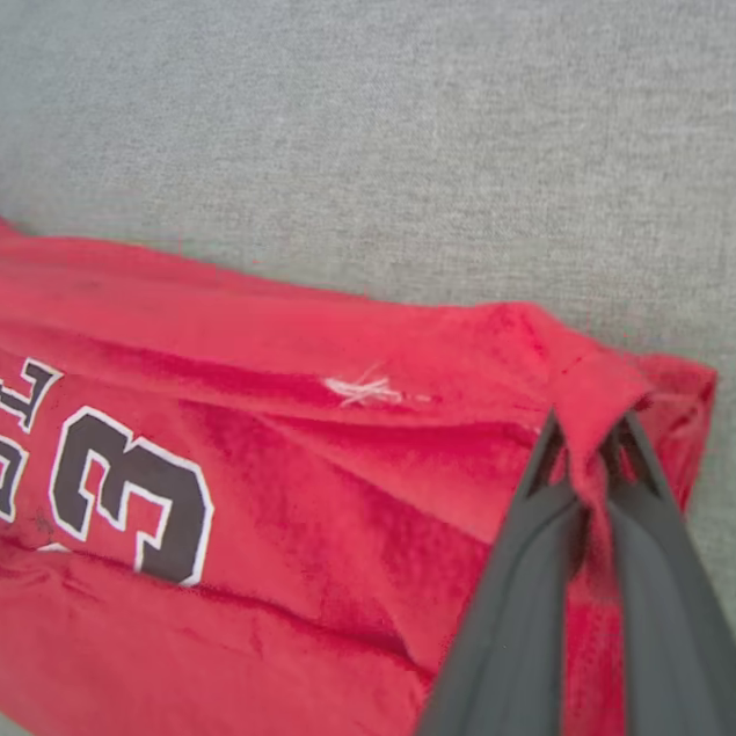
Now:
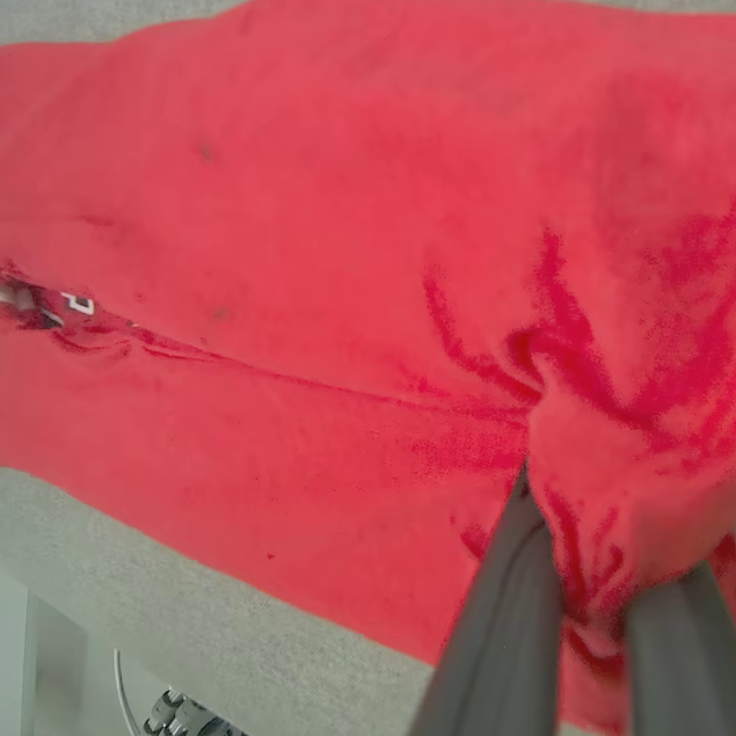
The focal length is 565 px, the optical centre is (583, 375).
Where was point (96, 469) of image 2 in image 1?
out of view
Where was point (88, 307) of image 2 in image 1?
[10, 515]
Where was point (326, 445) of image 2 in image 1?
[222, 699]
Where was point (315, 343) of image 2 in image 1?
[222, 614]
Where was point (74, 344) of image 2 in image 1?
out of view
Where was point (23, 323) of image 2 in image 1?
out of view
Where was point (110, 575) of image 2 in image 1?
out of view
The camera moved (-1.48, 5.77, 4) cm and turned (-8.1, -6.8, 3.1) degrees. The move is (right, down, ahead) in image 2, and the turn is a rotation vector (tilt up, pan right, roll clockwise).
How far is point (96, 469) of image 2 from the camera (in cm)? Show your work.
Same point in image 1: out of view, so can't triangulate
Estimated depth ≈ 18.6 cm
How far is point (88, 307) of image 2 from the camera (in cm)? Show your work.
Same point in image 1: (10, 515)
Lens distortion: too large to triangulate
Estimated depth ≈ 18.8 cm
